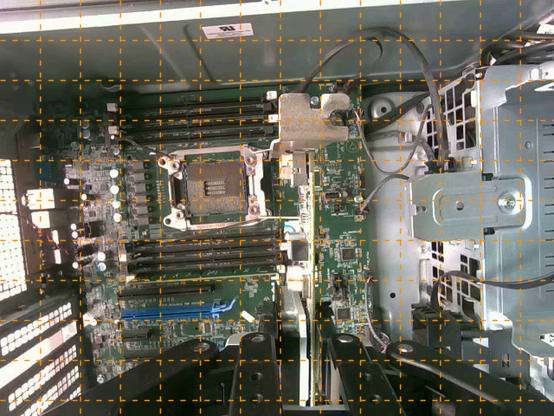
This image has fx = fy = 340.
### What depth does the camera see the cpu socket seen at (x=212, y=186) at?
12.6 inches

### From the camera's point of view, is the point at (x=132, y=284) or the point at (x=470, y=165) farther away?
the point at (x=132, y=284)

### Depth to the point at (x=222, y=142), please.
12.7 inches

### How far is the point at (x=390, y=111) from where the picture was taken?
13.1 inches

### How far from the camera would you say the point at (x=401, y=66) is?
11.6 inches

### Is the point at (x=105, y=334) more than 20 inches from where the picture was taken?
no

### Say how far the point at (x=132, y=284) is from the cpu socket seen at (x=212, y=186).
4.9 inches

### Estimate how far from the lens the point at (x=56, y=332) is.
11.6 inches

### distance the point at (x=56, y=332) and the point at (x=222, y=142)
8.8 inches

